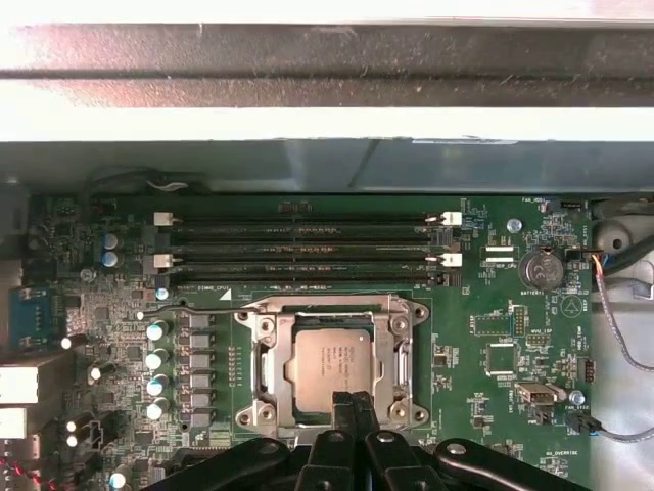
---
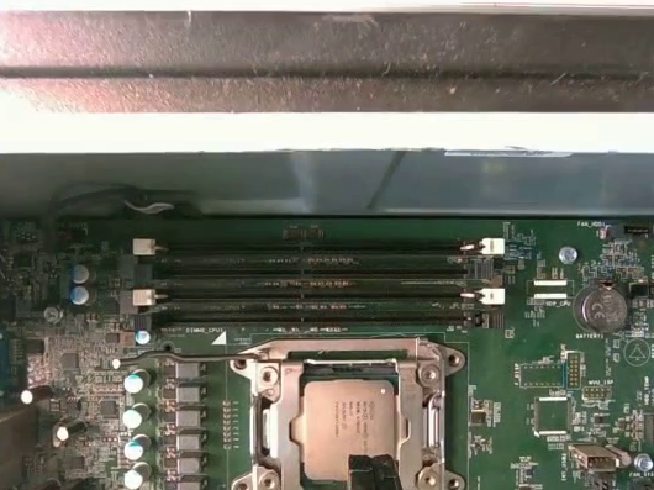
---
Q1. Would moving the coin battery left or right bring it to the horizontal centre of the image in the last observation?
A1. left

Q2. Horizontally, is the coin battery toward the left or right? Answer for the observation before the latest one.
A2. right

